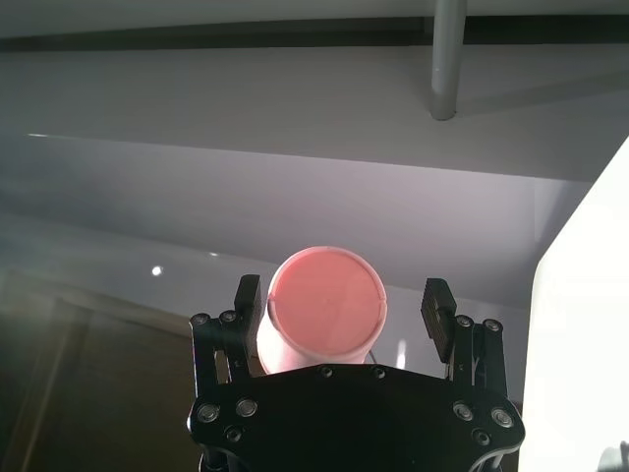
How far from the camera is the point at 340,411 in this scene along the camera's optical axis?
105 millimetres

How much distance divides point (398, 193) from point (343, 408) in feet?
2.293

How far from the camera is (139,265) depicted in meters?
1.507

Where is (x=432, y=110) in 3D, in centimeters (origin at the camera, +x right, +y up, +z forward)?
(22.4, 25.0, 74.4)

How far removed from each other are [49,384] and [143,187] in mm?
963

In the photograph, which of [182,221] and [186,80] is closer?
[186,80]

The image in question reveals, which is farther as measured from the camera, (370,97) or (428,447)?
(370,97)

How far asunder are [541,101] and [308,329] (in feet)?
2.508

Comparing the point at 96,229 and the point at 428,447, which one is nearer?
the point at 428,447

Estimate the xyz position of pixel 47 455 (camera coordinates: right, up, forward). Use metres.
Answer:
(-0.981, -0.784, 1.400)

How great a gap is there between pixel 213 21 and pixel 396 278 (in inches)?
35.05

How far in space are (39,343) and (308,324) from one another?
1820 mm

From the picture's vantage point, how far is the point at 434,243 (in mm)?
892

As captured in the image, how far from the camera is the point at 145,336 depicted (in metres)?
1.416

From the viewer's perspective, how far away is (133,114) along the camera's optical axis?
3.287 ft

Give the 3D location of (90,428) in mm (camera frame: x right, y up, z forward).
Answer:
(-814, -677, 1382)

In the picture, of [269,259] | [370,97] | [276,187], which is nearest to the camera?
[370,97]

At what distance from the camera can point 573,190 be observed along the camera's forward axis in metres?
0.624

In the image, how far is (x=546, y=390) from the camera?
578mm

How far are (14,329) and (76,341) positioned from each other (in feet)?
1.117

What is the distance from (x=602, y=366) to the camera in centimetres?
40.6

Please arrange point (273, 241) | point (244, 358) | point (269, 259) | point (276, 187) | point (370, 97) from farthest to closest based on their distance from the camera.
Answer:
1. point (269, 259)
2. point (273, 241)
3. point (276, 187)
4. point (370, 97)
5. point (244, 358)

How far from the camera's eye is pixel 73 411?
55.96 inches
